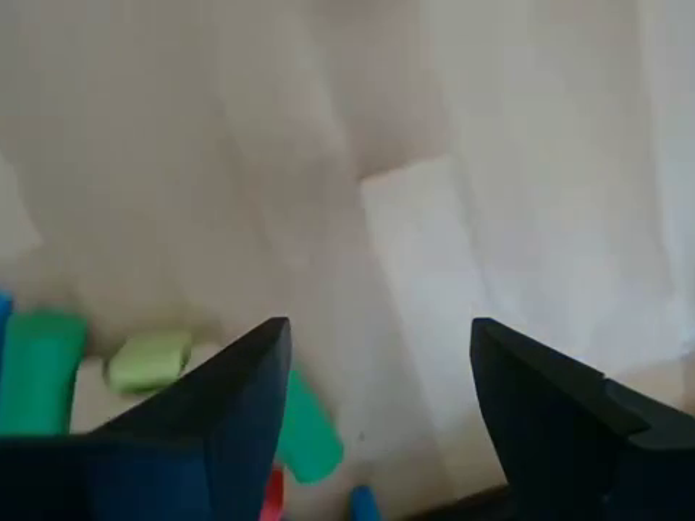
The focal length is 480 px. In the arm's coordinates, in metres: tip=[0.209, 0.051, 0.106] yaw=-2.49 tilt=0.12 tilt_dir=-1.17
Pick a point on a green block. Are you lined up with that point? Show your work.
Green block: at (47, 333)
Where the gripper would land: (358, 238)
Error right in the picture ≈ -0.134 m
Error up in the picture ≈ -0.036 m
Picture right, in the arm's axes = (cos(yaw), sin(yaw)) = (cos(-2.49), sin(-2.49)) = (-0.795, -0.606)
Picture up, in the arm's axes = (-sin(yaw), cos(yaw)) = (0.606, -0.795)
Move = error right × picture right + error up × picture up = -0.134 × (-0.795, -0.606) + (-0.036) × (0.606, -0.795) = (0.085, 0.110) m
Target = tip + move = (0.209, 0.051) + (0.085, 0.110) = (0.294, 0.161) m
Distance to move = √(0.085² + 0.110²) = 0.139 m
Lined up (within 0.02 m)? 0.139 ≥ 0.02, so no
